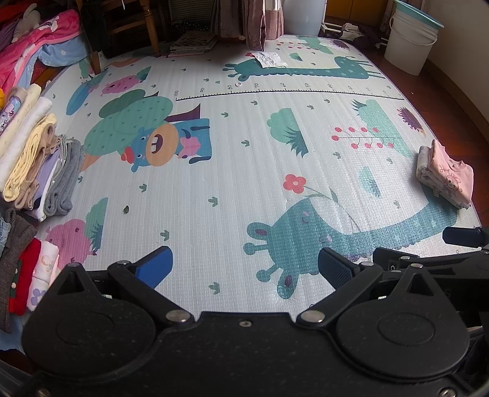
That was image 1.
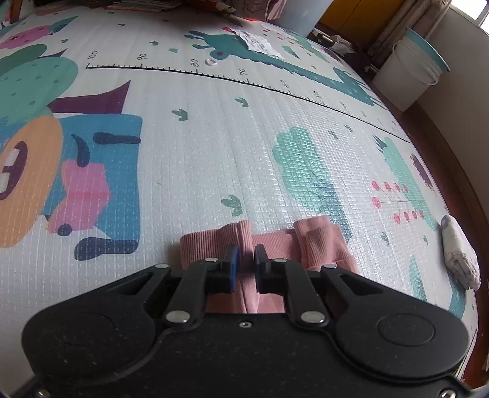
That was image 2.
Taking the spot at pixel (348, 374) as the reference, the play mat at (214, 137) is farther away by 0.23 m.
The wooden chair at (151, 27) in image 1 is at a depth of 0.81 m.
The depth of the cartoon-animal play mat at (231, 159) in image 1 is 0.59 m.
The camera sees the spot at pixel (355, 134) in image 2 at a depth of 0.45 m.
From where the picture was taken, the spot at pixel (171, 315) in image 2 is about 0.06 m away.
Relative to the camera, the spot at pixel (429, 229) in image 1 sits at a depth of 0.48 m.
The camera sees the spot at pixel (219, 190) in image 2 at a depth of 0.23 m.
